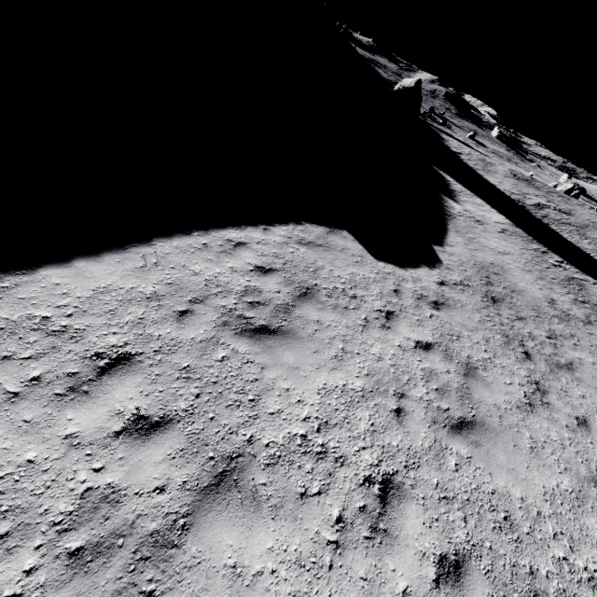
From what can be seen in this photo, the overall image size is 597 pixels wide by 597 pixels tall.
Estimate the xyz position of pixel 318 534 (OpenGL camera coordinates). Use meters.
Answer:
(0.23, -2.73, -3.45)

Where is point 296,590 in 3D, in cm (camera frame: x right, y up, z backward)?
(-2, -296, -302)

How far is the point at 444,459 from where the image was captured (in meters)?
4.80

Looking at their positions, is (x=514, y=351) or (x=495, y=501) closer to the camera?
(x=495, y=501)

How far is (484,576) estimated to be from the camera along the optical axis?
3.72 meters

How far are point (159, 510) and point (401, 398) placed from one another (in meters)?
4.10

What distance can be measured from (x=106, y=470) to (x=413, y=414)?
4603 millimetres

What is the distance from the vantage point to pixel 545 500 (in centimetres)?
491

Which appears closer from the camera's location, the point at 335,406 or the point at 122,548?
the point at 122,548

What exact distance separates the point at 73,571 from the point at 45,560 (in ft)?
0.87

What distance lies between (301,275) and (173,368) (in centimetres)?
390

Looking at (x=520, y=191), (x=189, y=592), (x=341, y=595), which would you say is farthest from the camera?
(x=520, y=191)

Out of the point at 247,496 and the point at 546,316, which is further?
the point at 546,316

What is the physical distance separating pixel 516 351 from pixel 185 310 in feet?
29.0

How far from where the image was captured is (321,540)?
3412 millimetres

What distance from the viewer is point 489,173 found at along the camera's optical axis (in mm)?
27312

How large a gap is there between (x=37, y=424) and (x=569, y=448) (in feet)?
29.7

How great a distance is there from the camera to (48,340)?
13.5 feet

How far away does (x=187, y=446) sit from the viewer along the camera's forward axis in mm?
3711

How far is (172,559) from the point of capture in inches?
114

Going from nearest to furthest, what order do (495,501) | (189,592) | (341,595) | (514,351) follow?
(189,592)
(341,595)
(495,501)
(514,351)

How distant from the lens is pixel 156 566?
2.83 meters

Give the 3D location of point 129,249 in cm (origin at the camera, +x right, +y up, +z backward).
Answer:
(-342, 99, -603)
